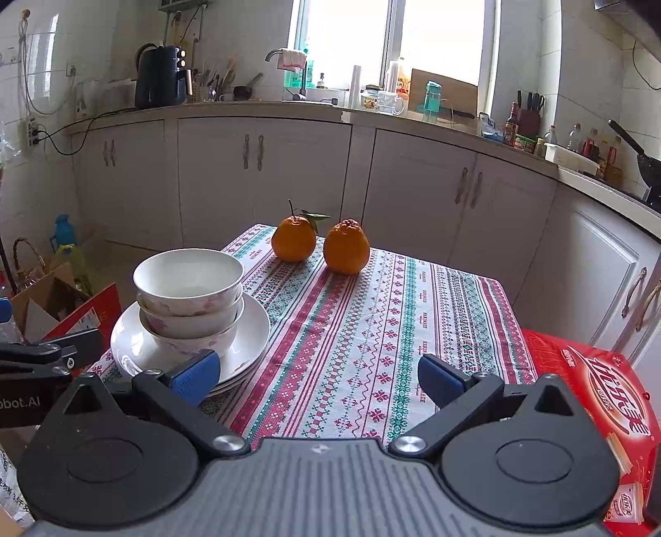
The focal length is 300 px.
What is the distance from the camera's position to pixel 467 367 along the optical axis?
368 mm

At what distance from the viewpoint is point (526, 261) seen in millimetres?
1085

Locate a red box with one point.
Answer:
[599,397]

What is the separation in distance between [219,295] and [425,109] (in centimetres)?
130.0

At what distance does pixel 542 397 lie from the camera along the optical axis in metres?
0.068

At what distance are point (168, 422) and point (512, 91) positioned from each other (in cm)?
181.0

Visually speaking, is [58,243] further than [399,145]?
Yes

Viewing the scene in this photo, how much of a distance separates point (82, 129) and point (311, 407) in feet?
5.899

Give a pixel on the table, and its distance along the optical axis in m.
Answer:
[372, 331], 0.418 m

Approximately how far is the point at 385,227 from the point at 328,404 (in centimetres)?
96.5

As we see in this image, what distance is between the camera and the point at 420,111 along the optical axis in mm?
1222

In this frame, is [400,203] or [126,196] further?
[126,196]

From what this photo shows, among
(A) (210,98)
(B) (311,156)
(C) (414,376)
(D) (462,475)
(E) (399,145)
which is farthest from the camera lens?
(A) (210,98)

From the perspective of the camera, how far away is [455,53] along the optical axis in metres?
1.180

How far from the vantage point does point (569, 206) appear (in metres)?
0.817

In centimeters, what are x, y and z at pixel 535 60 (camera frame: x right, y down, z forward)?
(114.5, -118.4, 99.4)

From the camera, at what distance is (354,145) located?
3.387 ft

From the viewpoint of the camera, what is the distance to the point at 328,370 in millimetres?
348

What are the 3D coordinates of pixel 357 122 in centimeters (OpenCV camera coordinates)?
(13.0, -56.5, 96.7)
